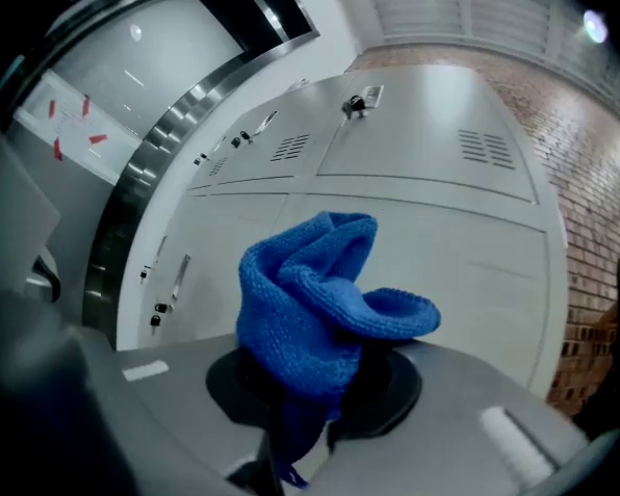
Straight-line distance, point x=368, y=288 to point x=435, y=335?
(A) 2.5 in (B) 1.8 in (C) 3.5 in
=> (A)
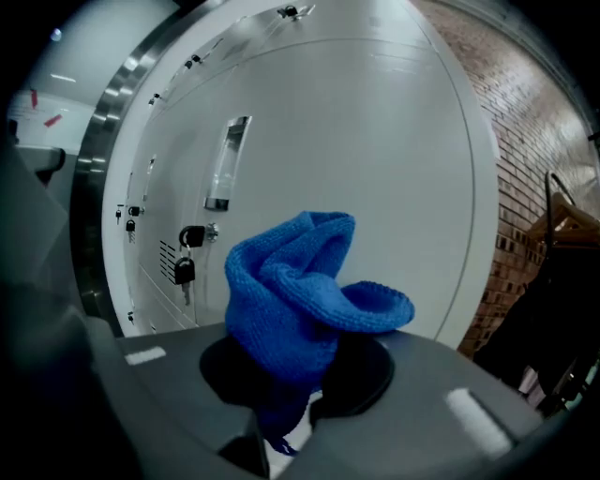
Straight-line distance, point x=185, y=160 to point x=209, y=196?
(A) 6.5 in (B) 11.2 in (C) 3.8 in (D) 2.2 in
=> (C)
